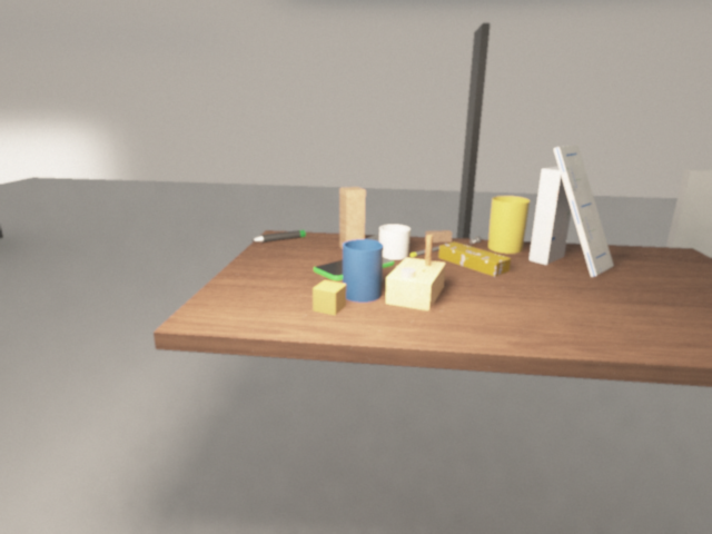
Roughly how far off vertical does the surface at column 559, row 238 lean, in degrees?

0°

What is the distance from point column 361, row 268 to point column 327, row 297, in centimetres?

7 cm

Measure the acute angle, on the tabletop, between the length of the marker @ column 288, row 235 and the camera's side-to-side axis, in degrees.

29°

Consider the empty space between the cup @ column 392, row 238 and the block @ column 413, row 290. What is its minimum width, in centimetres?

12 cm

